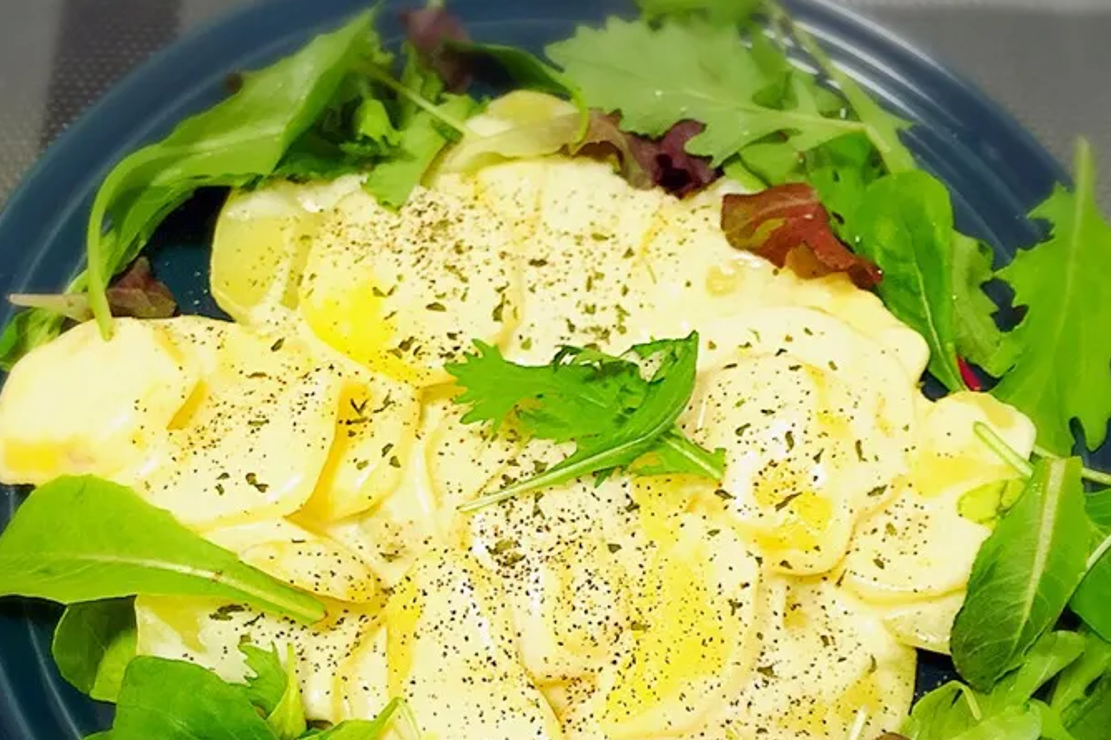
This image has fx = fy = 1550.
The real width of the parsley sprig is roughly 2.6 cm.
End to end, the parsley sprig spans about 5.5 cm.
